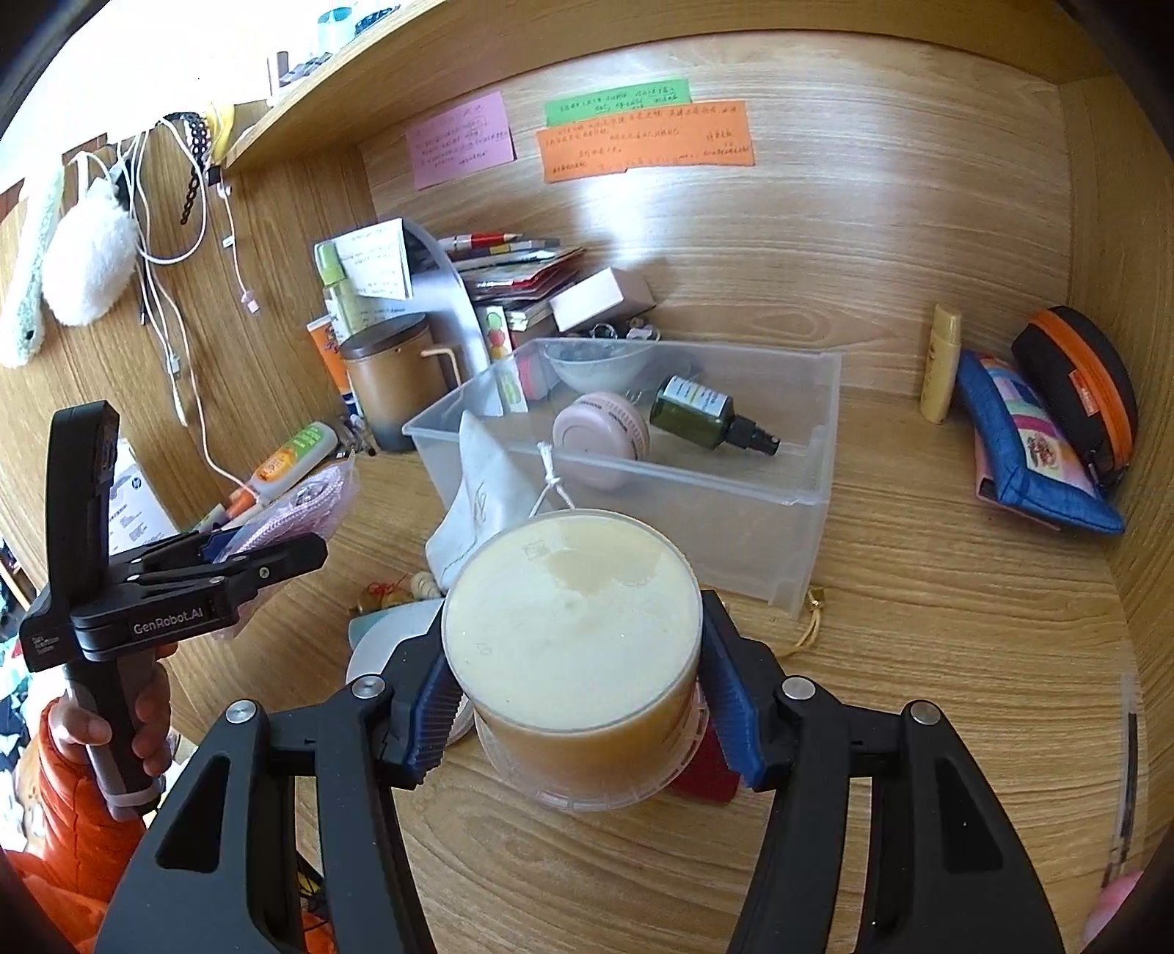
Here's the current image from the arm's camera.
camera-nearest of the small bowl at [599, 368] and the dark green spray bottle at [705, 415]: the dark green spray bottle
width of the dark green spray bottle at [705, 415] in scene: 4.0cm
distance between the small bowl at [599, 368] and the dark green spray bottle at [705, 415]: 11.4cm
